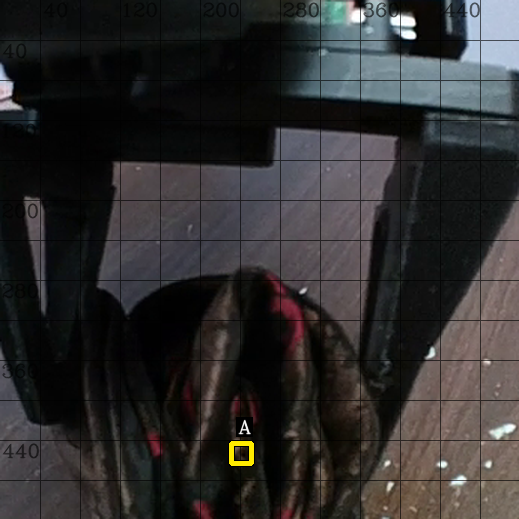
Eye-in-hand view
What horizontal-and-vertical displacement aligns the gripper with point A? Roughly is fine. Right by 0 inches; up by 1 inch
